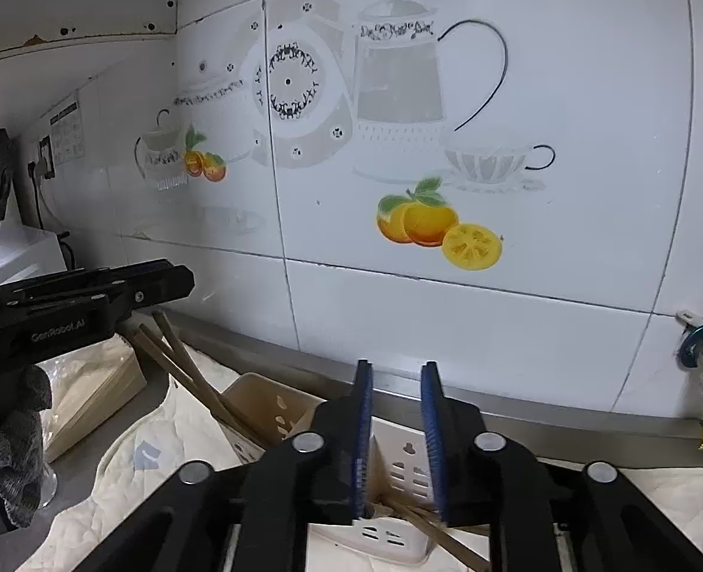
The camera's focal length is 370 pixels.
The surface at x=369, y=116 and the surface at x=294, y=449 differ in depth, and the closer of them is the surface at x=294, y=449.
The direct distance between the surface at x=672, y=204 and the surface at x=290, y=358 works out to 38.4 cm.
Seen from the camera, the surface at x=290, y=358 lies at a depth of 39.7 cm.
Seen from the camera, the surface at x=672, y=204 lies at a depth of 18.0 cm.
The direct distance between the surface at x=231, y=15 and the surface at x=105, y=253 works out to 46.4 cm.
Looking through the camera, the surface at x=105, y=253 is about 54.5 cm away.
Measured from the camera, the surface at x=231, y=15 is 26.2 cm away.
